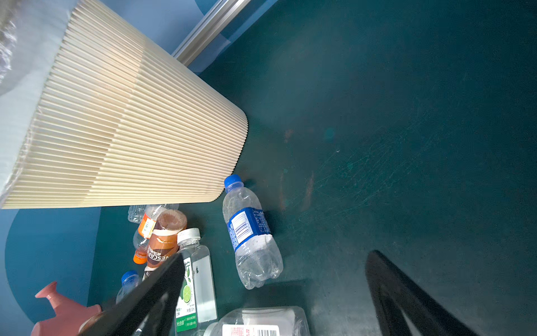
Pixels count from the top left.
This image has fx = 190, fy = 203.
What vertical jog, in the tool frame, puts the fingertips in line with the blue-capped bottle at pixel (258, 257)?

Down: 12.7 centimetres.

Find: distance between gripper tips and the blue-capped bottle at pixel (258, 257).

16.0 centimetres.

